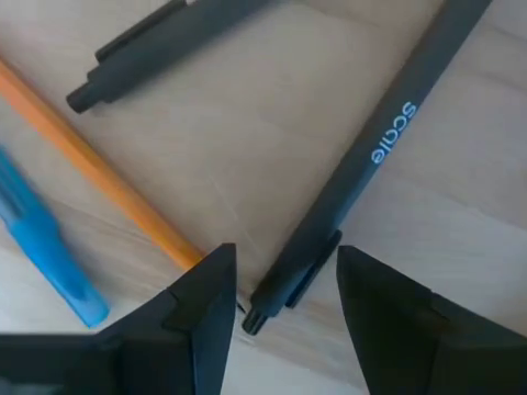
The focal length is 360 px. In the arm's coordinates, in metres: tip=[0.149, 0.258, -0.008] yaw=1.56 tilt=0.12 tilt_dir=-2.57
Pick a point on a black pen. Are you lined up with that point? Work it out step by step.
Black pen: pixel (367, 170)
Spot straight below the gripper: (290, 255)
Offset right in the image: about 0.022 m
Offset up in the image: about 0.027 m
Image right, in the arm's axes = (cos(yaw), sin(yaw)) = (cos(1.56), sin(1.56)) = (0.011, 1.000)
Image up, in the arm's axes = (-sin(yaw), cos(yaw)) = (-1.000, 0.011)
Move = offset right * image right + offset up * image up = 0.022 * (0.011, 1.000) + 0.027 * (-1.000, 0.011) = (-0.027, 0.022) m
New position = tip + move = (0.149, 0.258) + (-0.027, 0.022) = (0.122, 0.280) m
Length of the move = sqrt((-0.027)^2 + 0.022^2) = 0.035 m
Lined up (within 0.02 m)? 0.035 >= 0.02, so no
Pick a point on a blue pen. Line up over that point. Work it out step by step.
Blue pen: pixel (4, 209)
Spot straight below the gripper: (290, 255)
Offset right in the image: about -0.090 m
Offset up in the image: about 0.013 m
Image right, in the arm's axes = (cos(yaw), sin(yaw)) = (cos(1.56), sin(1.56)) = (0.011, 1.000)
Image up, in the arm's axes = (-sin(yaw), cos(yaw)) = (-1.000, 0.011)
Move = offset right * image right + offset up * image up = -0.090 * (0.011, 1.000) + 0.013 * (-1.000, 0.011) = (-0.014, -0.090) m
New position = tip + move = (0.149, 0.258) + (-0.014, -0.090) = (0.135, 0.168) m
Length of the move = sqrt((-0.014)^2 + (-0.090)^2) = 0.091 m
Lined up before moving (within 0.02 m)? 0.091 >= 0.02, so no
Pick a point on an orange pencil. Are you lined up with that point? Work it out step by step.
Orange pencil: pixel (59, 138)
Spot straight below the gripper: (290, 255)
Offset right in the image: about -0.070 m
Offset up in the image: about 0.035 m
Image right, in the arm's axes = (cos(yaw), sin(yaw)) = (cos(1.56), sin(1.56)) = (0.011, 1.000)
Image up, in the arm's axes = (-sin(yaw), cos(yaw)) = (-1.000, 0.011)
Move = offset right * image right + offset up * image up = -0.070 * (0.011, 1.000) + 0.035 * (-1.000, 0.011) = (-0.036, -0.070) m
New position = tip + move = (0.149, 0.258) + (-0.036, -0.070) = (0.113, 0.188) m
Length of the move = sqrt((-0.036)^2 + (-0.070)^2) = 0.079 m
Lined up (within 0.02 m)? 0.079 >= 0.02, so no
